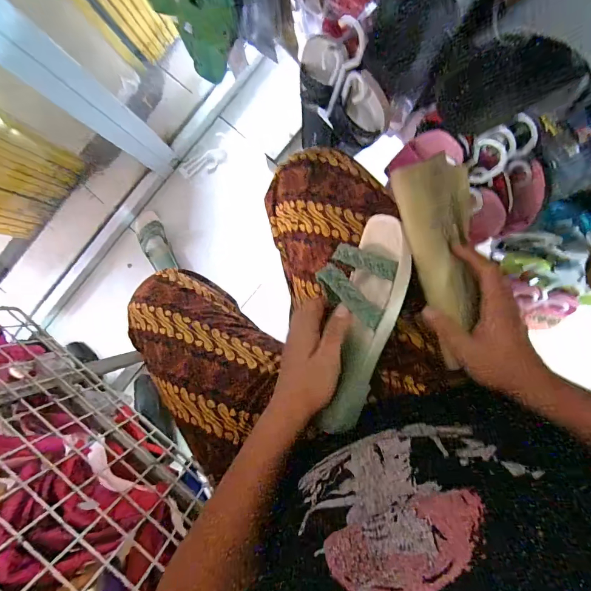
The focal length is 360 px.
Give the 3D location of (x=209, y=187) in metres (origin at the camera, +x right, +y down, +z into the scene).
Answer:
(-0.244, -0.306, 1.008)

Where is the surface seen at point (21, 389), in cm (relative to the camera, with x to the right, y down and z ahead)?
(-46.3, 15.8, 60.3)

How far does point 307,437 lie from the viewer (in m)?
0.337

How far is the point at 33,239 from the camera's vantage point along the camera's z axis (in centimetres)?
106.7

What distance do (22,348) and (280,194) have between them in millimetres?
590

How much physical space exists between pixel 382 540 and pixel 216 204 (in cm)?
94.4

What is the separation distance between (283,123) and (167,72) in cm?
37.7

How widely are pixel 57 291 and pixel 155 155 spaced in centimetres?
48.3

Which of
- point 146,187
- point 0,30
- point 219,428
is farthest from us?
point 146,187

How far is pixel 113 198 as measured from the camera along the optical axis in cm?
103.8

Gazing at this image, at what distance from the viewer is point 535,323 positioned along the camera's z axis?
2.021 feet

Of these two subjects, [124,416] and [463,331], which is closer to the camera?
[463,331]

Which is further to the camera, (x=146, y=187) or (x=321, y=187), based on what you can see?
(x=146, y=187)

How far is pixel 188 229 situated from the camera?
101.5cm

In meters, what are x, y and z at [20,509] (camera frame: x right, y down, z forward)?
(-0.344, 0.269, 0.447)

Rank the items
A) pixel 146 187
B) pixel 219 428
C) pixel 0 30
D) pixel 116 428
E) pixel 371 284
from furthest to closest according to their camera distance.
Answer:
pixel 146 187, pixel 116 428, pixel 0 30, pixel 219 428, pixel 371 284

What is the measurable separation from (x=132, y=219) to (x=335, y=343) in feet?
2.881

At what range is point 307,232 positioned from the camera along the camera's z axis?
0.463 m

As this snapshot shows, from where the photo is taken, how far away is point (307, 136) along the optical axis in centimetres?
65.8

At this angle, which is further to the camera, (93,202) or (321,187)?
(93,202)

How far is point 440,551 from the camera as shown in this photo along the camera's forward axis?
190 mm

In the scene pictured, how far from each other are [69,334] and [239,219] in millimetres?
585

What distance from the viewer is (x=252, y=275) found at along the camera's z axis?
1.039 meters
